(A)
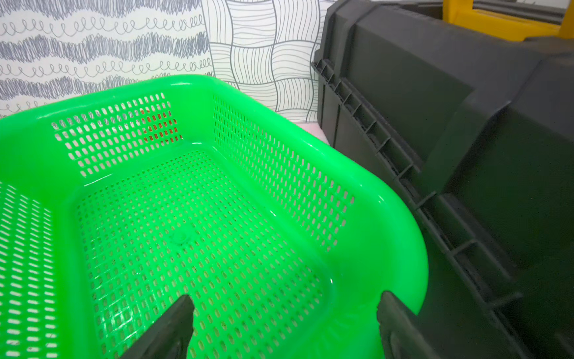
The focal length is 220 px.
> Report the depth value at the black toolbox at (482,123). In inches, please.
4.3 in
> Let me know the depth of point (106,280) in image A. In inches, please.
8.1 in
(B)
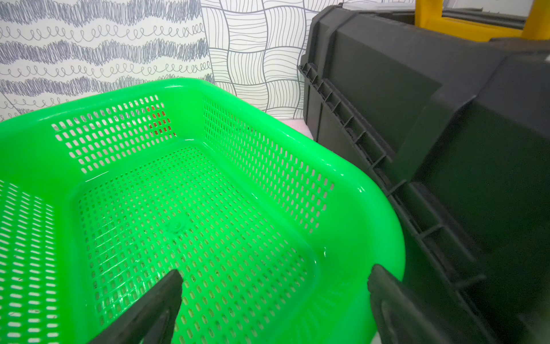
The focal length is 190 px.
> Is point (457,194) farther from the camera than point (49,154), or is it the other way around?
point (49,154)
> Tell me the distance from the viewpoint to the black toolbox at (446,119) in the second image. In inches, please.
4.0 in
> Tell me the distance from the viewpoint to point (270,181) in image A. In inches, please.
10.0 in
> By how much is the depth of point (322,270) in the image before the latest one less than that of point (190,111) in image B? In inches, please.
4.6 in
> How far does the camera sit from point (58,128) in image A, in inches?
9.9 in
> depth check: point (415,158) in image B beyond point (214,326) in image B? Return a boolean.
false
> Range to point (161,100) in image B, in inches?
12.1 in
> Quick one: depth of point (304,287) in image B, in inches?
7.3 in
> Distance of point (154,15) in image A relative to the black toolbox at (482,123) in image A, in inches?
16.3 in
